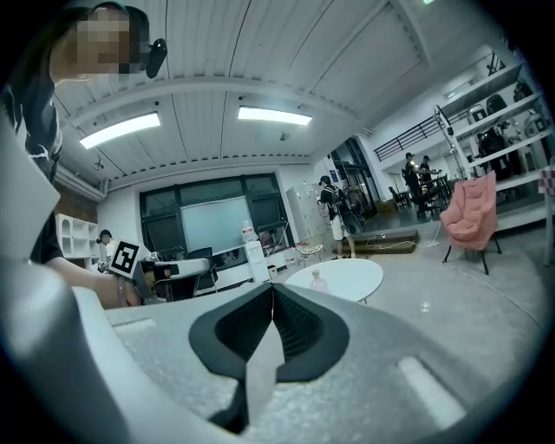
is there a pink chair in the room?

yes, there's a pink chair on the right side.

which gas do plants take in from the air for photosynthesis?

carbon dioxide

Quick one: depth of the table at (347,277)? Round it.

0.5 m

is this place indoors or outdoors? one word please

indoors

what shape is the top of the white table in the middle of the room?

round or oval

